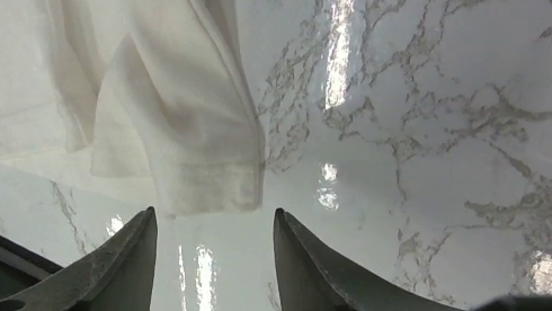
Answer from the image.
**How far apart are the fingertips and the white cloth located at x=156, y=124? A rough figure will do.**
~6 centimeters

